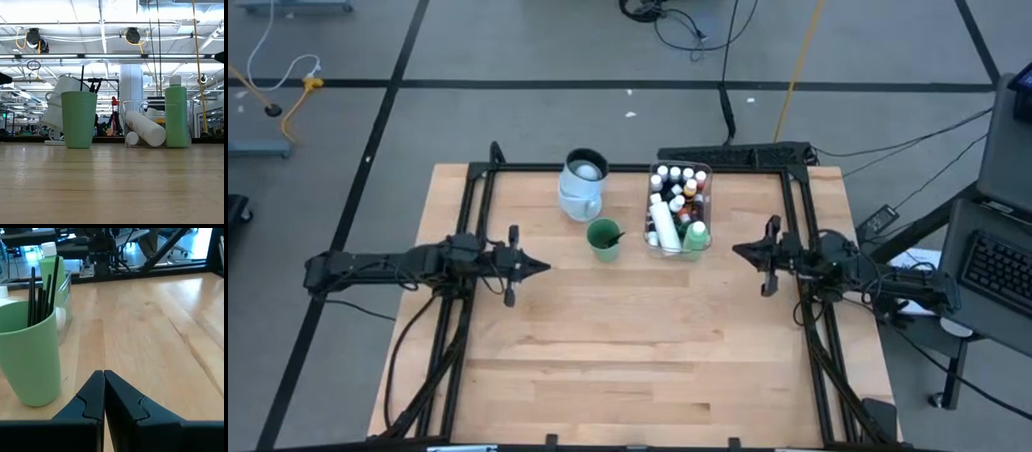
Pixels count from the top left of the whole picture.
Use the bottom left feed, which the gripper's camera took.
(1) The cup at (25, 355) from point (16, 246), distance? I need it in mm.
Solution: 1258 millimetres.
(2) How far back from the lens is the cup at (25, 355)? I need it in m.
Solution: 0.205 metres.
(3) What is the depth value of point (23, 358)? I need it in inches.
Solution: 8.2 inches.
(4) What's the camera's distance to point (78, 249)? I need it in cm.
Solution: 104.1 centimetres.
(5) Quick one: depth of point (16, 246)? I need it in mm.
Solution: 1187 millimetres.
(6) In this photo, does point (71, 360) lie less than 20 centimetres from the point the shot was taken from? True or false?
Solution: False.
